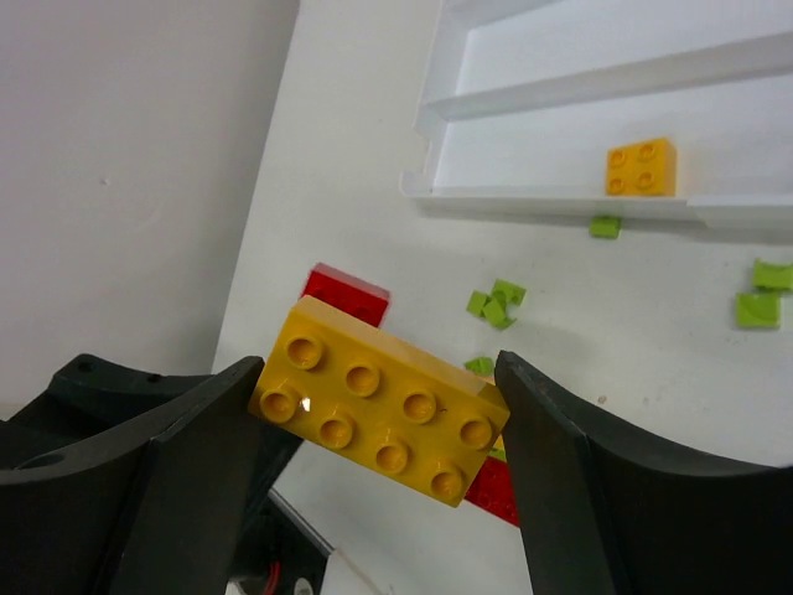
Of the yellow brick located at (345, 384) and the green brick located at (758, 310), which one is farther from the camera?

the green brick

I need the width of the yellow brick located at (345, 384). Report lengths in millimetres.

33 mm

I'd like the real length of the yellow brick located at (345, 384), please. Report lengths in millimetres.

61 mm

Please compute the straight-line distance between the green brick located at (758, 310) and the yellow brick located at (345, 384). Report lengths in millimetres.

213 mm

